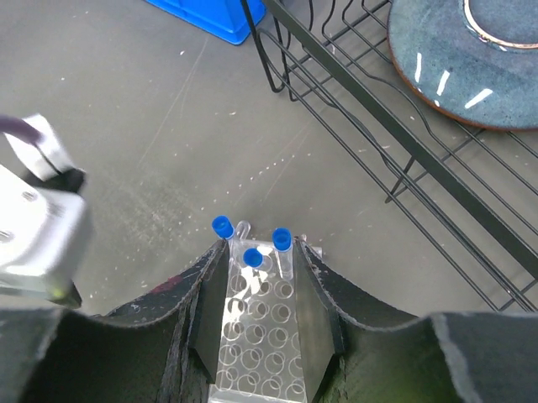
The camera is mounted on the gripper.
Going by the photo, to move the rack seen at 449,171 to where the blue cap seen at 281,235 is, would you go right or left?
left
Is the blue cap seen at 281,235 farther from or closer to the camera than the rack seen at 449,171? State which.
farther
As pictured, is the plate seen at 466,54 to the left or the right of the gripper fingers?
right
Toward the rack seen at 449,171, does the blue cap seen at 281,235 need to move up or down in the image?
up
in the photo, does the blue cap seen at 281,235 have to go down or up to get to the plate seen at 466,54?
up
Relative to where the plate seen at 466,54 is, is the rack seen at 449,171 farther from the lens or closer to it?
closer
